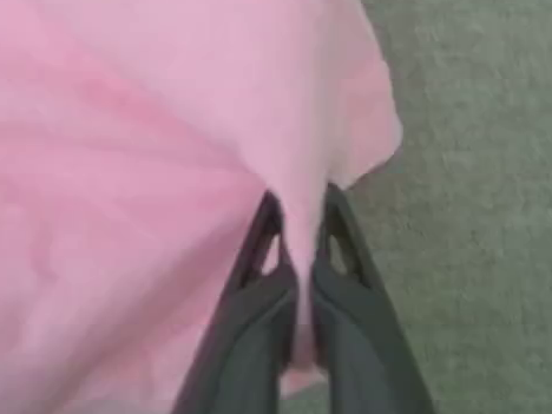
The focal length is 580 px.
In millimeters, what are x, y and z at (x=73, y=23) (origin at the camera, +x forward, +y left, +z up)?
(152, 54, 49)

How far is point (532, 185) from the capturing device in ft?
0.509

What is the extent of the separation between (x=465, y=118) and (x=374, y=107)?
31 millimetres

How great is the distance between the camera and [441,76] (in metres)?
0.163

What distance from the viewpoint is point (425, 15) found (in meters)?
0.168

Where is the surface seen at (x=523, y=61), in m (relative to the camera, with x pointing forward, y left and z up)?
(0.164, -0.072, 0.042)

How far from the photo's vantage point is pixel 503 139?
0.158 meters

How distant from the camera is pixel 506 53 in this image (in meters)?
0.164

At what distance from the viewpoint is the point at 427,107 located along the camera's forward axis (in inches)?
6.34

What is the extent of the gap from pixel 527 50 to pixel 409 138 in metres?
0.047

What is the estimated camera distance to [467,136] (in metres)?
0.159

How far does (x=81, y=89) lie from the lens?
0.156 m

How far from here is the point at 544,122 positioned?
6.27 inches

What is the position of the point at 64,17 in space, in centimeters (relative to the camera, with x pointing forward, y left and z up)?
(15.3, 5.7, 5.1)
